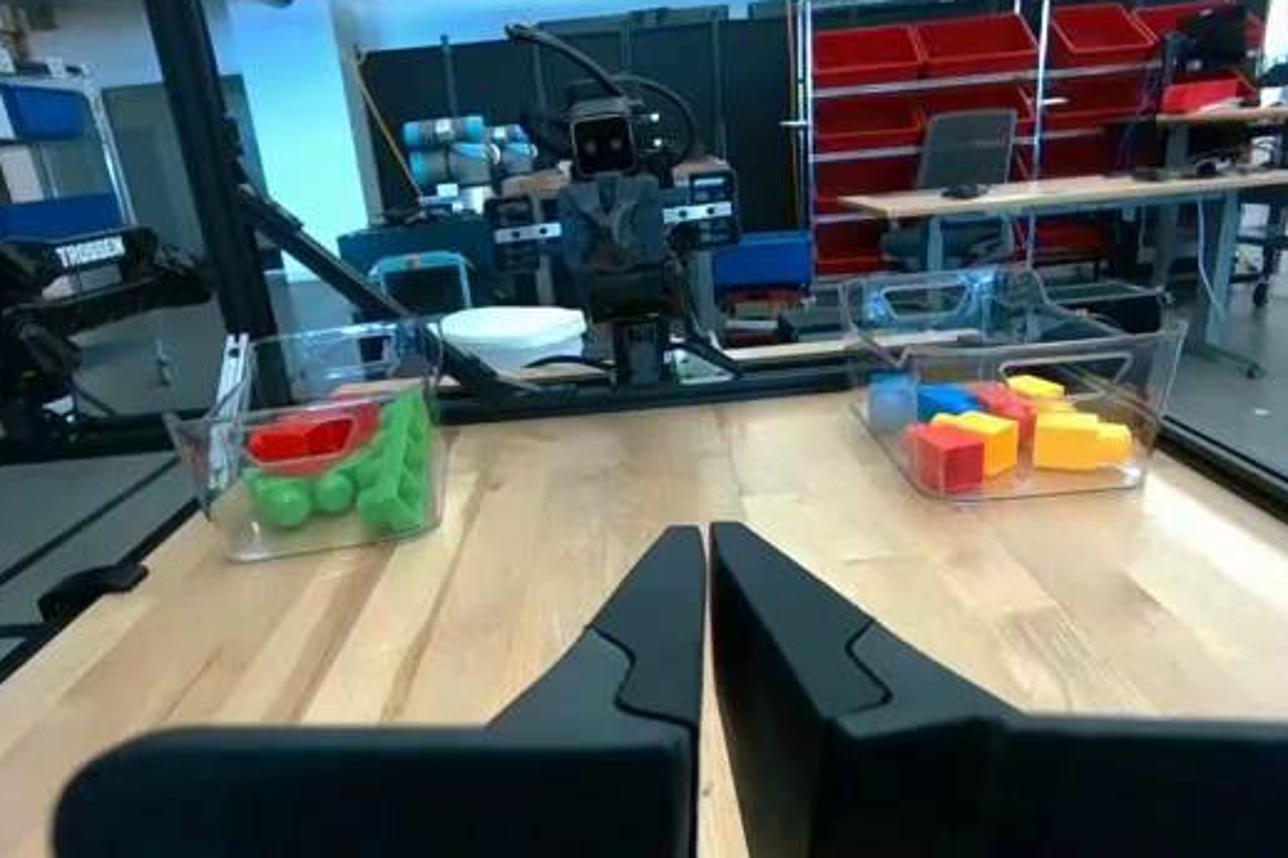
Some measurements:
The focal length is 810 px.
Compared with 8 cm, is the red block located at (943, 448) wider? no
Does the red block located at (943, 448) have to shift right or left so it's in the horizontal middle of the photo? left
